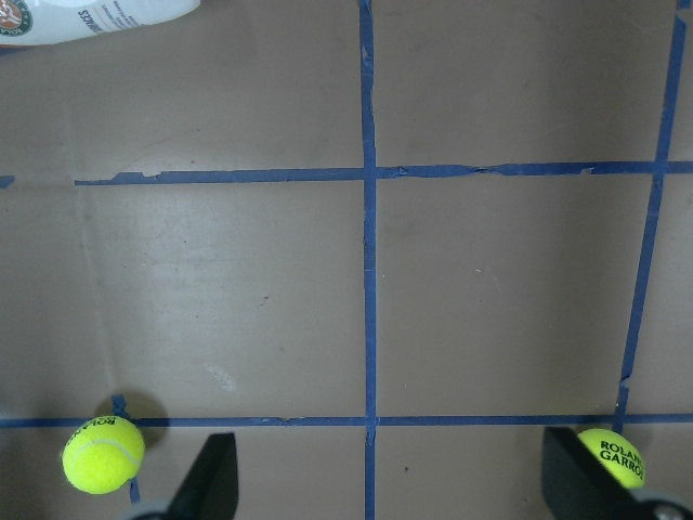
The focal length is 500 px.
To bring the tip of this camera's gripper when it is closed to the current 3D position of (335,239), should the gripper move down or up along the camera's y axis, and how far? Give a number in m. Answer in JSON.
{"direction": "up", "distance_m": 0.074}

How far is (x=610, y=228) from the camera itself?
0.428m

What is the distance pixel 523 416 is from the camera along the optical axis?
1.587 feet

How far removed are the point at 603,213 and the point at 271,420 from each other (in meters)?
0.359

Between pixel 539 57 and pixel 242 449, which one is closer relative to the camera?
pixel 539 57

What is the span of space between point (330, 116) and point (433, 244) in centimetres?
13.8

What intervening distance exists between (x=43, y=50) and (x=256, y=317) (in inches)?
10.93

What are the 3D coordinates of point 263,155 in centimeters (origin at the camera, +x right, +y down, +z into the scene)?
(-7.4, -8.4, 41.5)

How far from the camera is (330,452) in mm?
499

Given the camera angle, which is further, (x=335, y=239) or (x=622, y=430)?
(x=622, y=430)

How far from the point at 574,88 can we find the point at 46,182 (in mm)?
443

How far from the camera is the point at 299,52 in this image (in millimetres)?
391

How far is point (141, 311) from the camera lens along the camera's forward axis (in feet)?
1.503

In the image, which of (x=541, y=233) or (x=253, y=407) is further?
(x=253, y=407)

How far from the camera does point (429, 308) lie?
0.452m

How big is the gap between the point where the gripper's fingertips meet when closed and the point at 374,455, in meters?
0.367

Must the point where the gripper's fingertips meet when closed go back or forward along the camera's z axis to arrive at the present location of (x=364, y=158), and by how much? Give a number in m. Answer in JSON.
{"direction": "forward", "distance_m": 0.254}

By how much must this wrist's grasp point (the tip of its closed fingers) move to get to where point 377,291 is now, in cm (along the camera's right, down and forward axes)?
(1.1, -2.8, 28.9)

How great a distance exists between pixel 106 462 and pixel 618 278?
47.8 cm

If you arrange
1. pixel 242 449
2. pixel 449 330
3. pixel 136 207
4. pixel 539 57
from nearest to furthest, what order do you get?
pixel 539 57
pixel 136 207
pixel 449 330
pixel 242 449

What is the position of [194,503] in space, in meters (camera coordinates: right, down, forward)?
(-0.035, 0.054, 0.110)

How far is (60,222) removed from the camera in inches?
17.12

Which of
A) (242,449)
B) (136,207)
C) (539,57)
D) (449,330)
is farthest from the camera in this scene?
(242,449)

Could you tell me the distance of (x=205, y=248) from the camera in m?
0.439

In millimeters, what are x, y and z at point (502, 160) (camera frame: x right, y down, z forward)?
(124, -79, 413)

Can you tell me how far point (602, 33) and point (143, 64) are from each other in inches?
14.12

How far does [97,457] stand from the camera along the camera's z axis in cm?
43.5
